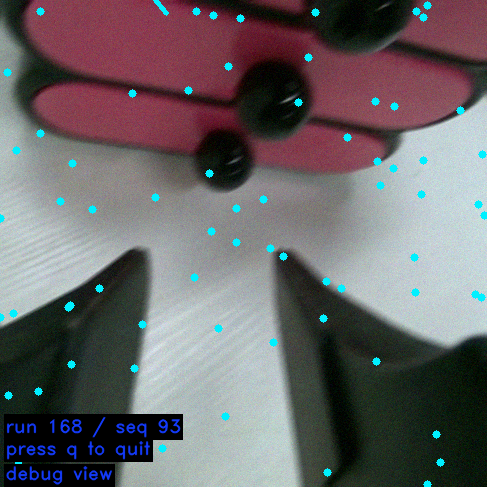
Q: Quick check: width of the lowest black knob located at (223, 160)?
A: Roughly 2.8 centimetres
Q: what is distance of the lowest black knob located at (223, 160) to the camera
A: Roughly 21.7 centimetres
